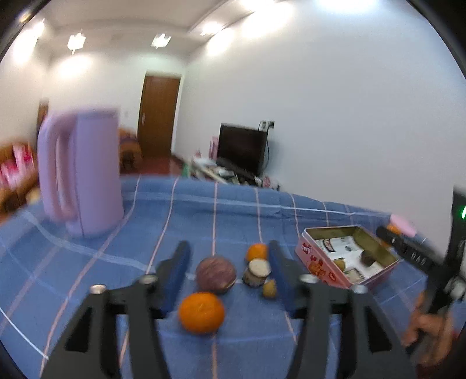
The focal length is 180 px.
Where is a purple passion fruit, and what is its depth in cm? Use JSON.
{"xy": [215, 274], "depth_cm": 19.0}
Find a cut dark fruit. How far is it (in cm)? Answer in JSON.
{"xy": [258, 272], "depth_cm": 21.7}
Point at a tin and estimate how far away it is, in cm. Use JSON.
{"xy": [317, 266], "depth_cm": 24.5}
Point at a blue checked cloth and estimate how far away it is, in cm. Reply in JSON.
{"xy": [174, 221], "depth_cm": 33.4}
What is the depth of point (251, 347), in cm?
13.7
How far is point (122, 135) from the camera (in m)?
2.951
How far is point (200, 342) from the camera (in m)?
0.137
